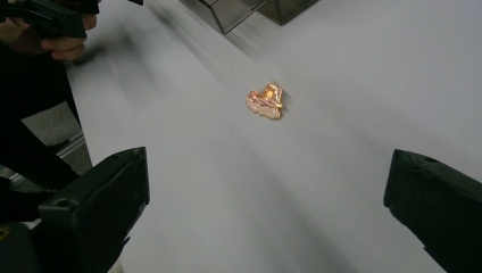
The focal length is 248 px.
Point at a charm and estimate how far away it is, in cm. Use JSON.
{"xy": [265, 100], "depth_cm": 21.5}
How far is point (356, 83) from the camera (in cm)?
20.5
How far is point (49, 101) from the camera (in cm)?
122.2
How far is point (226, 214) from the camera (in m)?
0.183
